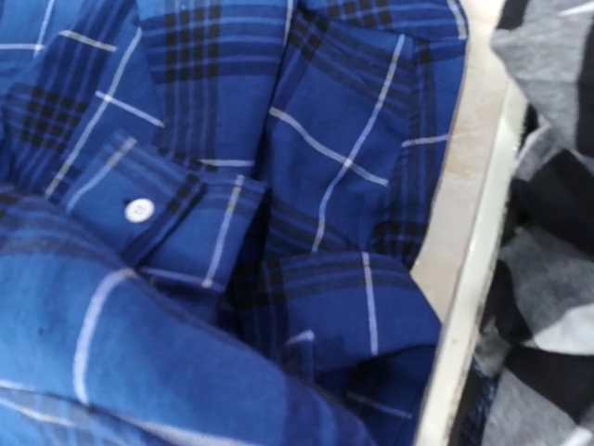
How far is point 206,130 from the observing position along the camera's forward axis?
24.1cm

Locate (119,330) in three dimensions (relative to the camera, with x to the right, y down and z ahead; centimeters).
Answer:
(-5.4, 3.3, 14.1)

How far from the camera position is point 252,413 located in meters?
0.135

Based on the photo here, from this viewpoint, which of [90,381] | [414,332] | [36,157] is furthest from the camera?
[36,157]

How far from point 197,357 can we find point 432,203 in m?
0.154

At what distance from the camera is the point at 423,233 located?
0.789 ft

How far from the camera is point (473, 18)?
249 mm

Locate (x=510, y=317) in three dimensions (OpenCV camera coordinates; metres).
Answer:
(0.078, 0.034, 0.159)

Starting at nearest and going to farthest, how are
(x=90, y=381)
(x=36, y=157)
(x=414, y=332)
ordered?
(x=90, y=381) < (x=414, y=332) < (x=36, y=157)

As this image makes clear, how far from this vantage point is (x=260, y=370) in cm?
14.5

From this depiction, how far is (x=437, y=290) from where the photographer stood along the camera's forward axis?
239 mm

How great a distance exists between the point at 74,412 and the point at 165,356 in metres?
0.037

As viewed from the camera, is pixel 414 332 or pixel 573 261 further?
pixel 414 332

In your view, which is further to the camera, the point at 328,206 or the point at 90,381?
the point at 328,206

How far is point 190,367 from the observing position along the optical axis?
13.9cm

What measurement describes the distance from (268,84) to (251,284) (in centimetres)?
10.3

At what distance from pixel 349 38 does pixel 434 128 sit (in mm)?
70

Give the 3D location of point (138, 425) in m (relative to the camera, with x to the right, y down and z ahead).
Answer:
(-0.047, 0.062, 0.134)

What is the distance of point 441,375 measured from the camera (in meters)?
0.157

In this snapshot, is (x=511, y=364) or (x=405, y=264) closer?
(x=511, y=364)

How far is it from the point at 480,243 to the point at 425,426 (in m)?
0.067

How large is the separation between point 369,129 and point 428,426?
0.154 meters

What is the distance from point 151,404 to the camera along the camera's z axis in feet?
0.434
